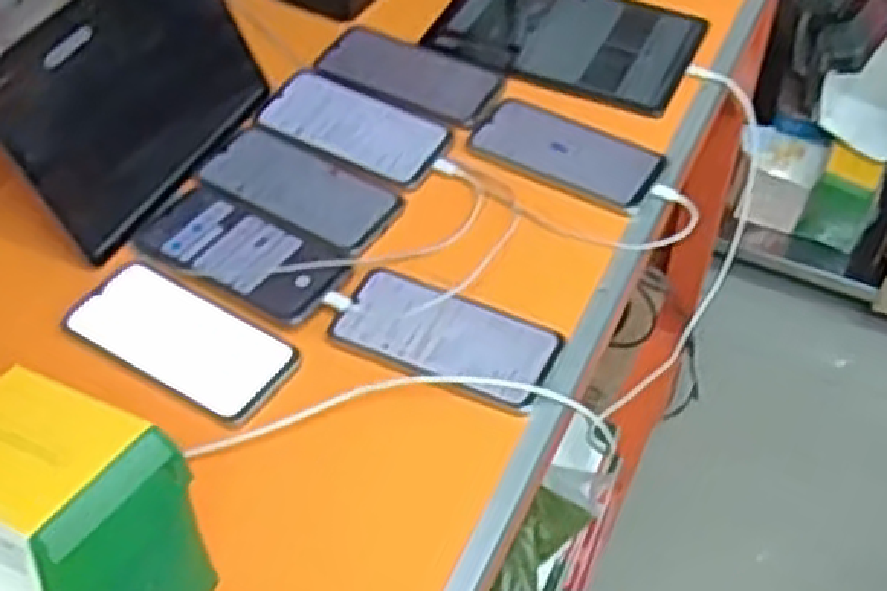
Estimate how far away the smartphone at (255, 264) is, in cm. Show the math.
Edge pixels: (163, 211), (327, 293)
Actual size across the view ≈ 14.4 cm
Size in the image = sqrt((327 - 163)^2 + (293 - 211)^2) = 183 px
Focal length ≈ 1080 px
Distance from the camera = focal length * actual size / size in the image = 1080 * 14.4 / 183 = 85.0 cm
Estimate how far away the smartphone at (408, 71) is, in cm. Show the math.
Edge pixels: (330, 47), (487, 104)
Actual size across the view ≈ 15.6 cm
Size in the image = sqrt((487 - 330)^2 + (104 - 47)^2) = 167 px
Distance from the camera = focal length * actual size / size in the image = 1080 * 15.6 / 167 = 100.9 cm
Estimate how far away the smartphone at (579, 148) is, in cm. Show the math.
Edge pixels: (481, 123), (651, 188)
Actual size across the view ≈ 16.0 cm
Size in the image = sqrt((651 - 481)^2 + (188 - 123)^2) = 182 px
Distance from the camera = focal length * actual size / size in the image = 1080 * 16.0 / 182 = 94.9 cm
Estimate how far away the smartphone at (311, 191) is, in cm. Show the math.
Edge pixels: (220, 151), (383, 228)
Actual size across the view ≈ 14.9 cm
Size in the image = sqrt((383 - 220)^2 + (228 - 151)^2) = 180 px
Distance from the camera = focal length * actual size / size in the image = 1080 * 14.9 / 180 = 89.4 cm
